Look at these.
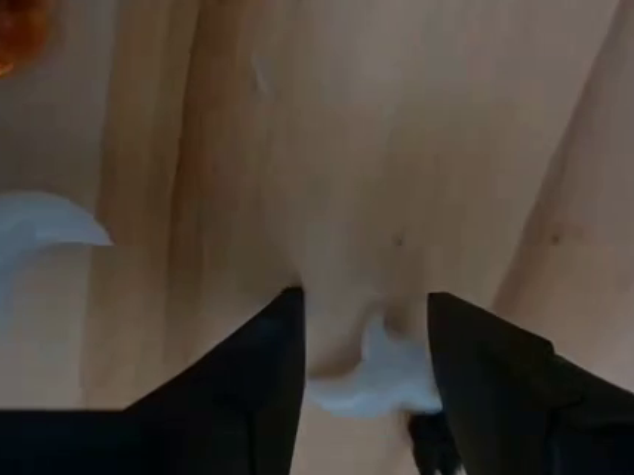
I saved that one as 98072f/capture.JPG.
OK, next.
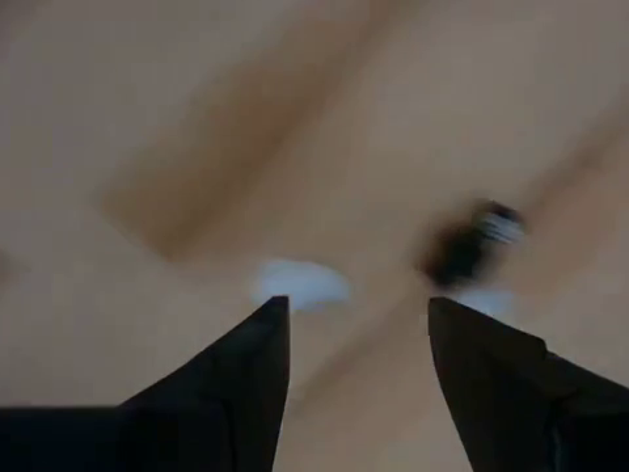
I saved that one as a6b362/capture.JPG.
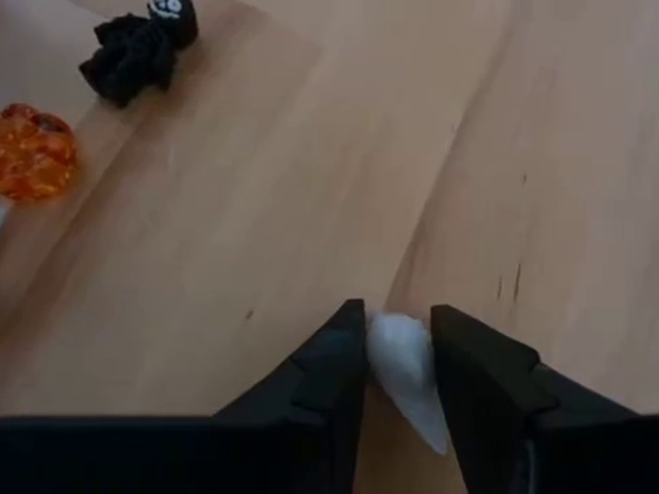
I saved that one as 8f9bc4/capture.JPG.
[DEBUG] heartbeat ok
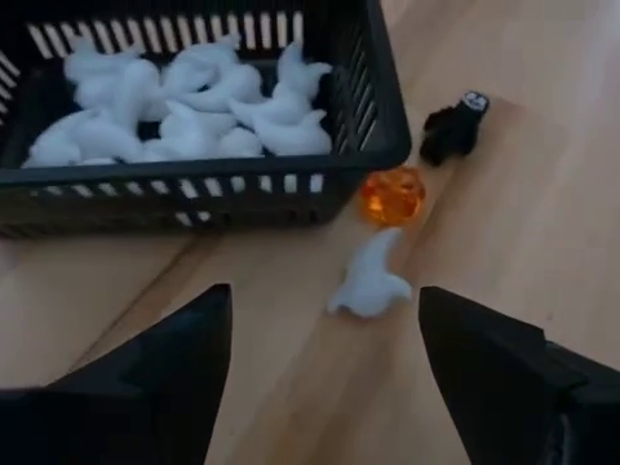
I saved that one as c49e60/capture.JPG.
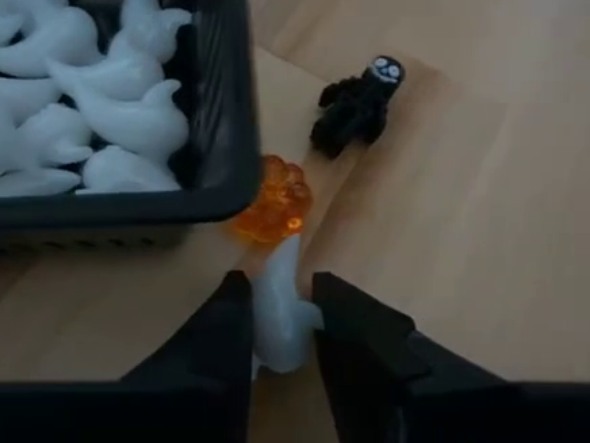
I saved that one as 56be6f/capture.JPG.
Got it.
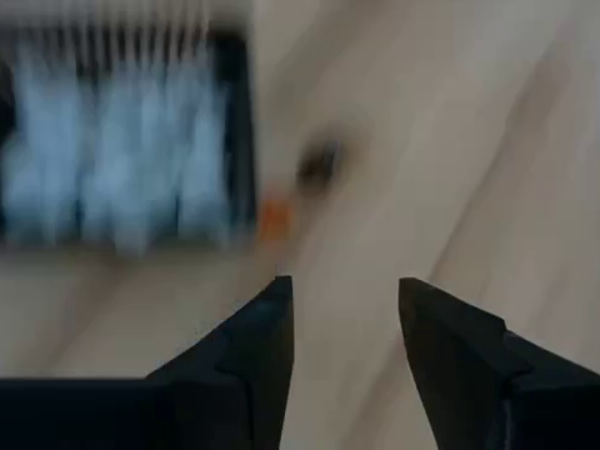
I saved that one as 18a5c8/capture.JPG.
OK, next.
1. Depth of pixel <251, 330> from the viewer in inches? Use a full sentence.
Pixel <251, 330> appears at a camera distance of 2.9 inches.
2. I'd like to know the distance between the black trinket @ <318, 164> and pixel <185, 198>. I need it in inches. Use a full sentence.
Taking depth into account, the black trinket @ <318, 164> and pixel <185, 198> are 3.1 inches apart.
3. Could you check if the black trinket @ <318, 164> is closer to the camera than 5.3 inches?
Nope
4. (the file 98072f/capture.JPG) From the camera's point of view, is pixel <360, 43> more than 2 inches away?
Yep
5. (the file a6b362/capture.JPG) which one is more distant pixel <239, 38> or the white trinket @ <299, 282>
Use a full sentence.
Comparing how far pixel <239, 38> and the white trinket @ <299, 282> are from the camera, the farther is the white trinket @ <299, 282>.
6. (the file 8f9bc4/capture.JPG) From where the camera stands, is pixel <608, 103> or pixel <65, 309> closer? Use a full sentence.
Depth-wise, of pixel <608, 103> and pixel <65, 309>, the nearer is pixel <65, 309>.
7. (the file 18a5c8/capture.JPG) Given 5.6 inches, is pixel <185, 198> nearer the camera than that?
Nope
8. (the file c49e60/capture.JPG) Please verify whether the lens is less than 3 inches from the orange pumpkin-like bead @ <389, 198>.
Nope
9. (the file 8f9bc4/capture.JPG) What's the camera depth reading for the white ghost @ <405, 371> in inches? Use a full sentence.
Measured from the camera, the white ghost @ <405, 371> is 3.7 inches away.
